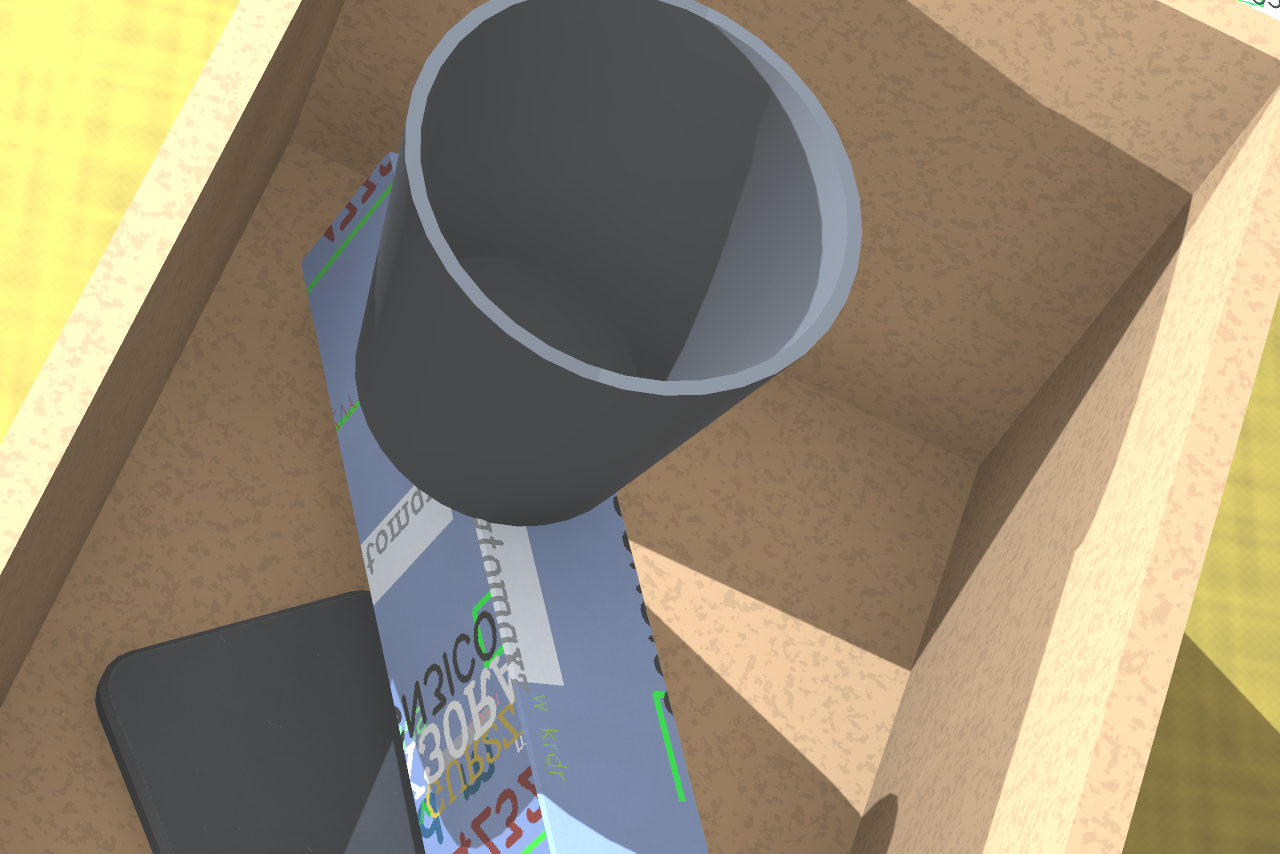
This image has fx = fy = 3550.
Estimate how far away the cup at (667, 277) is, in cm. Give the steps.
True size ≈ 8.8 cm
Endpoints: (385, 216), (837, 314)
Size in pixels = sqrt((837 - 385)^2 + (314 - 216)^2) = 463 px
Distance = focal length * true size / size in pixels = 3550 * 8.8 / 463 = 67.5 cm
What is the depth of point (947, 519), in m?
0.84
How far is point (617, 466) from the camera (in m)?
0.70
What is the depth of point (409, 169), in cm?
65.7
